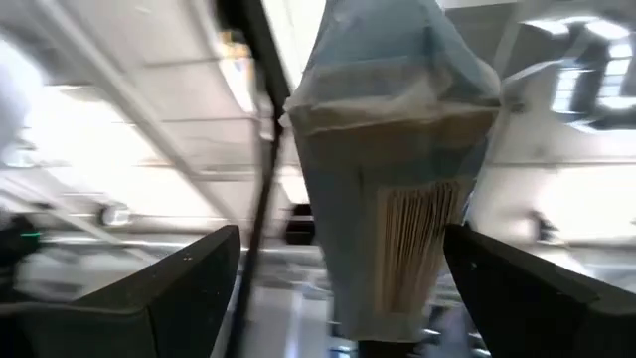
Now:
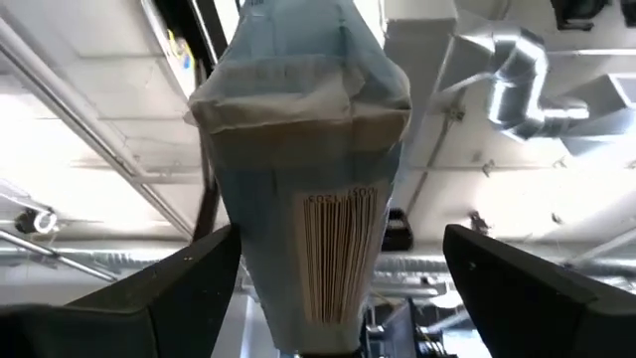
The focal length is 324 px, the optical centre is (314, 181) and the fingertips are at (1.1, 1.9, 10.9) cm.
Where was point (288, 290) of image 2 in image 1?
[361, 281]
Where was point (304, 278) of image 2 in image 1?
[379, 270]
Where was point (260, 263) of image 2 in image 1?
[338, 255]
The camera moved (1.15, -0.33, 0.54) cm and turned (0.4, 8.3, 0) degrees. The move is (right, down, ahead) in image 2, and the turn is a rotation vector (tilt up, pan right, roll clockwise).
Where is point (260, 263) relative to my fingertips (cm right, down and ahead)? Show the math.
Match in image 1: (338, 255)
Lens distortion: small
Without the rotation = (338, 255) rotated by (-0.4, -8.3, 0) degrees = (291, 257)
Disparity in x = 291 - 260 = 31 px
Pixels from centre = 291 - 314 = -23 px
Depth = (focal length * move right - pixels from centre * move ahead) / disparity = (324 * 1.15 - (-23) * 0.54) / 31 = (372.6 - (-12.42)) / 31 = 385.02 / 31 = 12.4 cm
Right of the camera = (x - centre x) * depth / focal length = (260 - 314) * 12.4 / 324 = -2.1 cm
Down from the camera = (y - centre y) * depth / focal length = (263 - 181) * 12.4 / 324 = 3.1 cm
Offset = (right, down, depth) - fingertips = (-2.1, 3.1, 12.4) - (1.1, 1.9, 10.9) = (-3.2, 1.2, 1.5) cm
Would closing now pinch that exact spot? maybe
